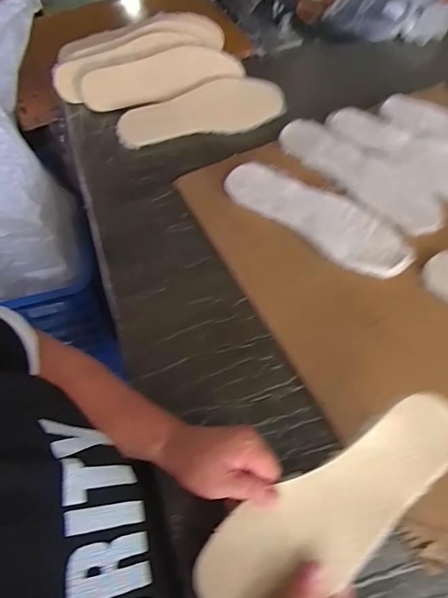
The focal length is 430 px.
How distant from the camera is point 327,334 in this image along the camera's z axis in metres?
0.572

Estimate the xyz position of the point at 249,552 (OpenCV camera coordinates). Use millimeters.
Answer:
(23, 224, 383)

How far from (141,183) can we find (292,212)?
0.242 metres

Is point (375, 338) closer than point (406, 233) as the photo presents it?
Yes

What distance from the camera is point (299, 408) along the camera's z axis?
20.19 inches

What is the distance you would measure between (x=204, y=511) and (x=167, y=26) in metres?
0.757

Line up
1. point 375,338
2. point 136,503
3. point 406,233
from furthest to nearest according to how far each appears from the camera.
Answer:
point 406,233 > point 375,338 > point 136,503

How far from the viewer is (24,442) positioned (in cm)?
28.3

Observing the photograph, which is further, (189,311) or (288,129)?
(288,129)

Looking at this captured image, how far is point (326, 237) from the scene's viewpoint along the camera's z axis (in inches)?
24.11

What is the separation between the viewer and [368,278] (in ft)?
1.919

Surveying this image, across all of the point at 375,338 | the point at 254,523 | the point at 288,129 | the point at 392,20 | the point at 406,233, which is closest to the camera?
the point at 254,523

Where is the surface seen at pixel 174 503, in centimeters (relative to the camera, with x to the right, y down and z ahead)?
(-5.0, 20.9, 44.3)

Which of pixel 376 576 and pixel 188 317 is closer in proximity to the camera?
pixel 376 576

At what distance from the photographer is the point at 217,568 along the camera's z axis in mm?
383

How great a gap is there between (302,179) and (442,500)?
18.73 inches

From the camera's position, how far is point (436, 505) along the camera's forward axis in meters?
0.454

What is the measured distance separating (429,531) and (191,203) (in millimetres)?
513

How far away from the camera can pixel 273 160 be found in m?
0.706

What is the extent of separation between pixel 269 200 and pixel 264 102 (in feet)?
0.718

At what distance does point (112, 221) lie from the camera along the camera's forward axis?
2.123 feet

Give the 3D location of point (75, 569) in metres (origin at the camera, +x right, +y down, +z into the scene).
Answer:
(-0.093, 0.170, 0.272)

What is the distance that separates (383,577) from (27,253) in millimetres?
712
